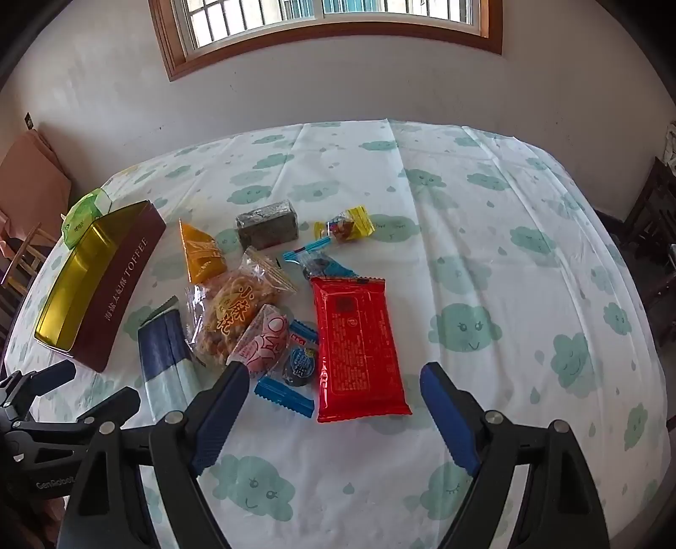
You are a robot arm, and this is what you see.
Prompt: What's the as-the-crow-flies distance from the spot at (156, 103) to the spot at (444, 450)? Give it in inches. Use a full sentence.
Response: The vector from the spot at (156, 103) to the spot at (444, 450) has a length of 67.0 in.

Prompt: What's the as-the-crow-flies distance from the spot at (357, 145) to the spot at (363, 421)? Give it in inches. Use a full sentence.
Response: The vector from the spot at (357, 145) to the spot at (363, 421) has a length of 16.0 in.

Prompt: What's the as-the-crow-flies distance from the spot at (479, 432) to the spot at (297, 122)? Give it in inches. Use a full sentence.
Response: The vector from the spot at (479, 432) to the spot at (297, 122) has a length of 50.7 in.

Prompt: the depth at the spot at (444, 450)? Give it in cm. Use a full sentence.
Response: In this image, the depth of the spot at (444, 450) is roughly 14.2 cm.

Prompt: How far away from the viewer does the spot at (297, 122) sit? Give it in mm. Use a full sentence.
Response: The range from the camera to the spot at (297, 122) is 1017 mm.

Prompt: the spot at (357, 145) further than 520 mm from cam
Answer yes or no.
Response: No

